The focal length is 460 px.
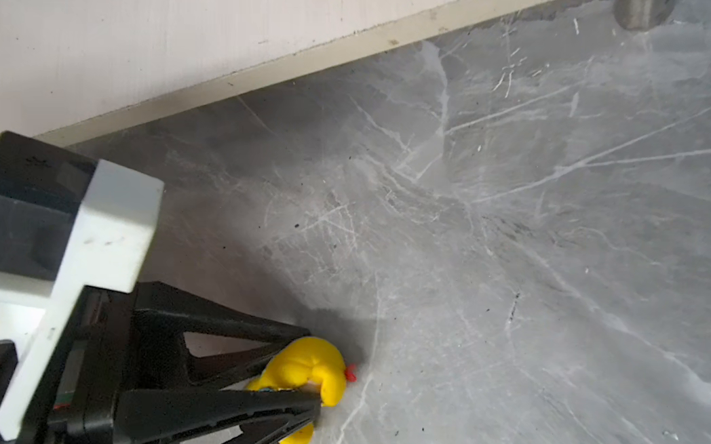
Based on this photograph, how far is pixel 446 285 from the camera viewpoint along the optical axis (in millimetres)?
223

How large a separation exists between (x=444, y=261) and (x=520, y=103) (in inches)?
3.27

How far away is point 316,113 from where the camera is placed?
0.28m

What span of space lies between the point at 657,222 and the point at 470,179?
0.09m

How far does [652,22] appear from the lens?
0.610 feet

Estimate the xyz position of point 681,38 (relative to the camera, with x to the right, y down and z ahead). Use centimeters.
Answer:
(14.6, -7.7, 18.2)

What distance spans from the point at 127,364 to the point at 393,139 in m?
0.15

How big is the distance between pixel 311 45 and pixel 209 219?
14.7 cm

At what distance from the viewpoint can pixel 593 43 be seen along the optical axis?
0.665 feet

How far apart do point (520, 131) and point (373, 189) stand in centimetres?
8.4

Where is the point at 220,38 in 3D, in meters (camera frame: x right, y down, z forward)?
(-0.060, -0.081, 0.232)

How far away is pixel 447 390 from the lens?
21.4 cm

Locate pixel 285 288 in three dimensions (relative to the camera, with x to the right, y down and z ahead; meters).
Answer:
(-0.037, 0.036, 0.273)

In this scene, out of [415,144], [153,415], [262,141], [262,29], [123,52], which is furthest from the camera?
[262,141]

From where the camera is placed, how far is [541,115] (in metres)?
0.21

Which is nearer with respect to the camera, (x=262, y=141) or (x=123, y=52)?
(x=123, y=52)

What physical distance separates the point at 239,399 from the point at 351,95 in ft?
0.53

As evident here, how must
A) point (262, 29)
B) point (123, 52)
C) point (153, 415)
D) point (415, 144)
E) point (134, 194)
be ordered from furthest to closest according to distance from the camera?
1. point (123, 52)
2. point (415, 144)
3. point (262, 29)
4. point (153, 415)
5. point (134, 194)

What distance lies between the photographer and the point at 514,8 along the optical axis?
0.17m

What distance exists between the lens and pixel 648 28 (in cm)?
19.0

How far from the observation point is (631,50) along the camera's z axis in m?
0.19

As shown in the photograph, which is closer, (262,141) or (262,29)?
(262,29)
